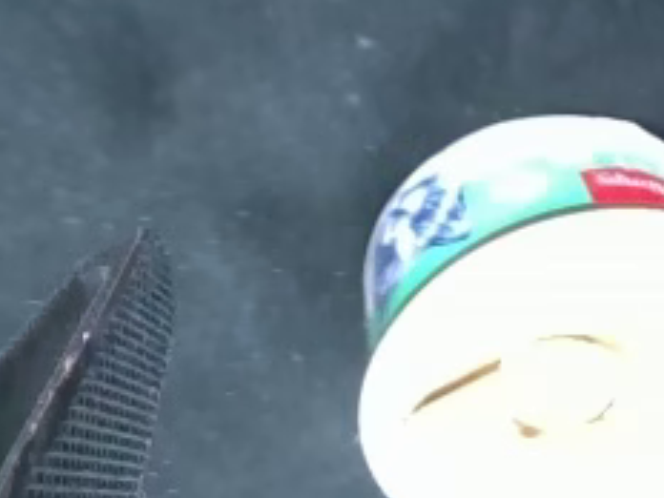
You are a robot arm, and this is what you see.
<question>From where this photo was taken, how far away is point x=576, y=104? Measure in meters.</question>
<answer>Estimated at 0.143 meters.</answer>
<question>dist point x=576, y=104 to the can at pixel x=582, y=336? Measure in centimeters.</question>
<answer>3.9 centimeters or so.</answer>
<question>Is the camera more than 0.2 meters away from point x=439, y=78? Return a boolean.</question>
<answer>False</answer>
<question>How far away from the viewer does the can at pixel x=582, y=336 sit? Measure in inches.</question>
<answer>5.0 inches or so.</answer>
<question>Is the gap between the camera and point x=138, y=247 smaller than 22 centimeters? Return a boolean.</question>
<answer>True</answer>
